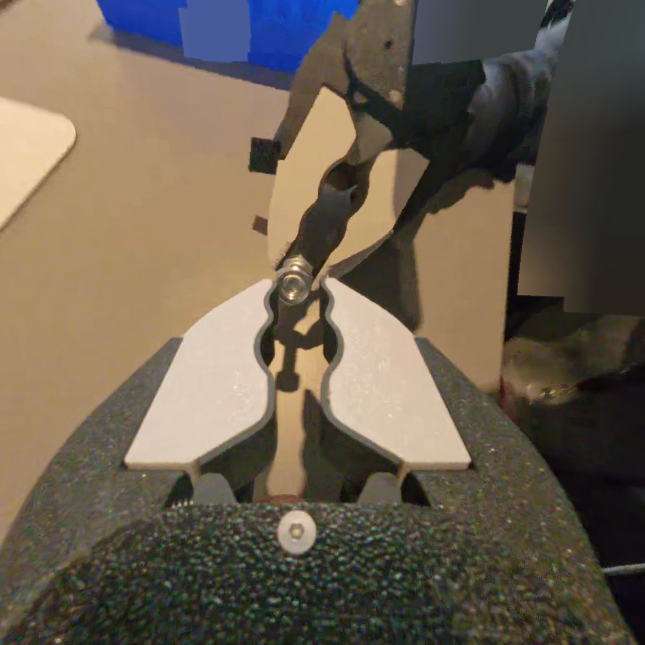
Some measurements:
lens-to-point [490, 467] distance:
6.5 cm
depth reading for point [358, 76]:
15.5 cm
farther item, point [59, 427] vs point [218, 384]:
point [59, 427]
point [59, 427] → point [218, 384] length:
18.6 cm
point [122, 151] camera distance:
27.6 cm
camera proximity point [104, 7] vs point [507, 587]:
point [507, 587]
